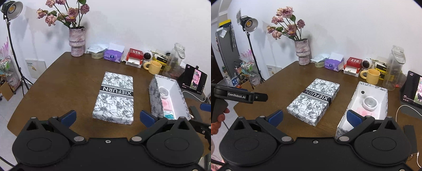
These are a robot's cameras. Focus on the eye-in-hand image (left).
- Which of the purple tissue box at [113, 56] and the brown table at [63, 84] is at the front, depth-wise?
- The brown table
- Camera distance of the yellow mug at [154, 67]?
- 61.6 cm
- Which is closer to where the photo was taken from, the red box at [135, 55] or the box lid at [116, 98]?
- The box lid
